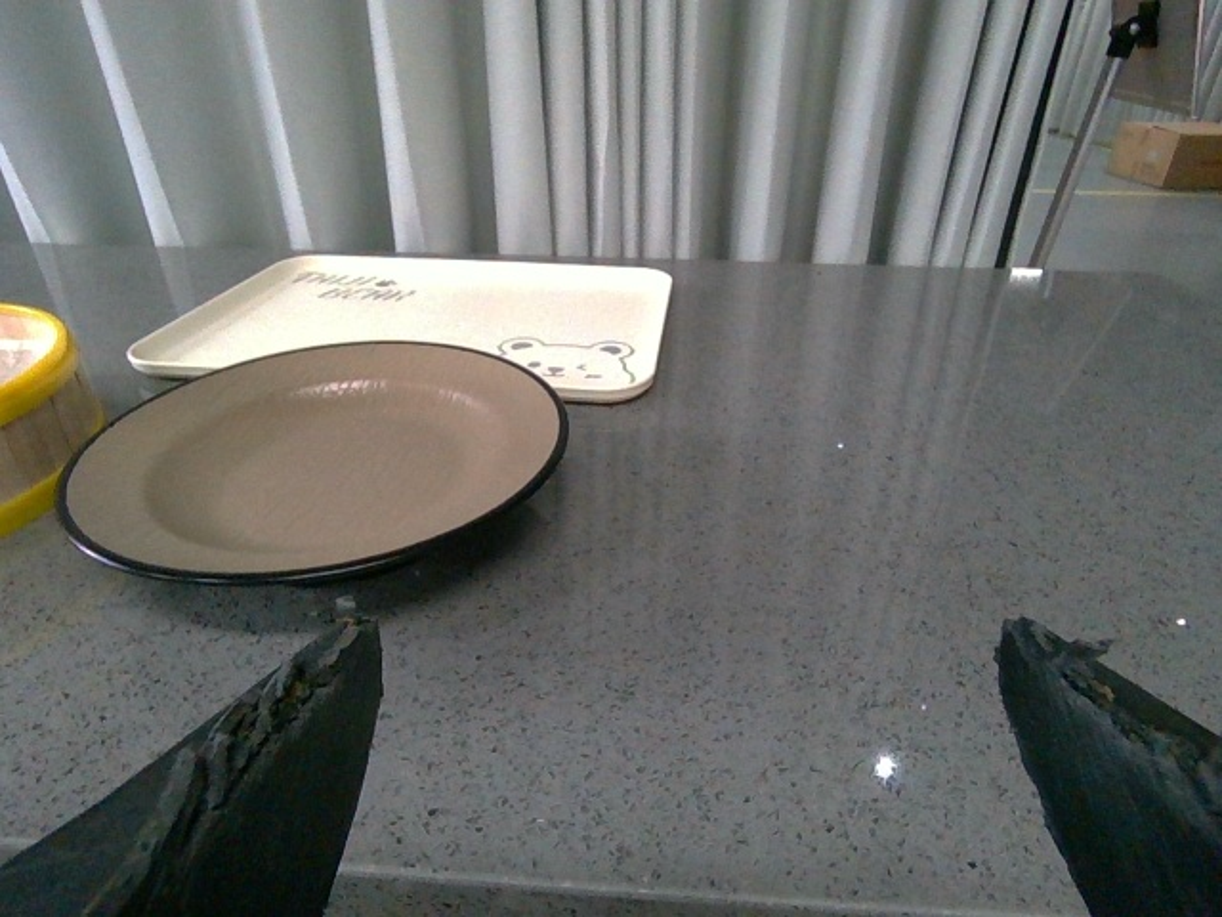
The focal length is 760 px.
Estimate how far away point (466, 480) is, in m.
0.373
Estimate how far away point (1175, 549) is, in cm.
36.0
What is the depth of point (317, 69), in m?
0.739
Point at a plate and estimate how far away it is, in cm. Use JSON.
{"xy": [319, 463], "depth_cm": 38.8}
